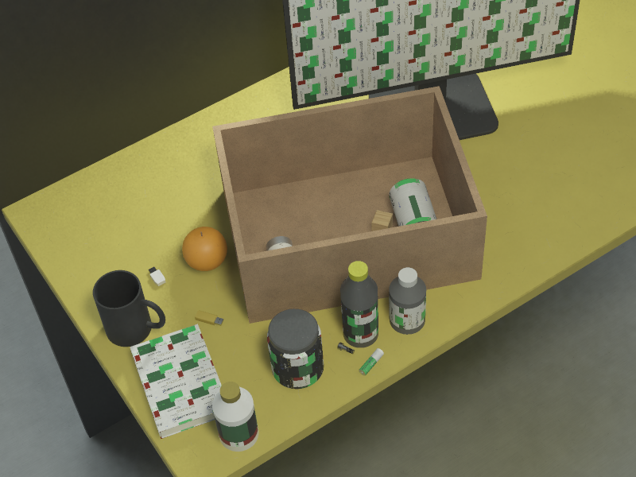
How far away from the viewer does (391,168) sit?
219.3cm

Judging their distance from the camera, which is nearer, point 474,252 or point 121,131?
point 474,252

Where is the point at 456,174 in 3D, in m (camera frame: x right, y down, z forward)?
(0.233, -0.108, 2.013)

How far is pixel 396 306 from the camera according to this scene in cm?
191.9

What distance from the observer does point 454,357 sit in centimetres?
293.3

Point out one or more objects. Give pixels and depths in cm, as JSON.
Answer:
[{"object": "mug", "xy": [129, 317], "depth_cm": 192.4}]

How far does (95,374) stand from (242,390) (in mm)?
975

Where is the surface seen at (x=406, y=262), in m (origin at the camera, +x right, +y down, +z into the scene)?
(0.145, 0.040, 1.953)

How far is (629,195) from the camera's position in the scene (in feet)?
6.98

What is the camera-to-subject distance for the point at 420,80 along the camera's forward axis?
2.20 m

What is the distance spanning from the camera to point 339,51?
2.10m

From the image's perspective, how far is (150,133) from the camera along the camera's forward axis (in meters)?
2.28

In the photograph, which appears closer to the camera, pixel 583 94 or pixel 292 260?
pixel 292 260

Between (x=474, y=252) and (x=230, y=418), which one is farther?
(x=474, y=252)

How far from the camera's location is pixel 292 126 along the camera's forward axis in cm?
207.0

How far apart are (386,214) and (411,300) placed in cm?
23.6

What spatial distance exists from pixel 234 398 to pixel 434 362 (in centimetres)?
123.6

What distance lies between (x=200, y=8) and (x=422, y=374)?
45.88 inches
